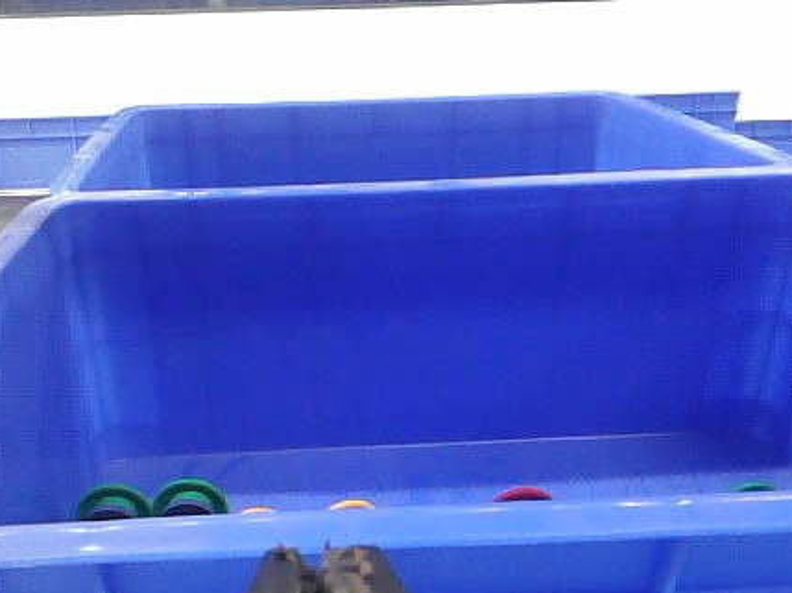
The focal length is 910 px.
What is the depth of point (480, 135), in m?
0.75
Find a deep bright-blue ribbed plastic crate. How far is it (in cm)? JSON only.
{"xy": [634, 342], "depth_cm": 52.8}
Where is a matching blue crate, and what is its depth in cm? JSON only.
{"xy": [187, 146], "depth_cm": 74.8}
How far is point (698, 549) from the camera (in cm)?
21.3
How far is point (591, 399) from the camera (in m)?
0.54
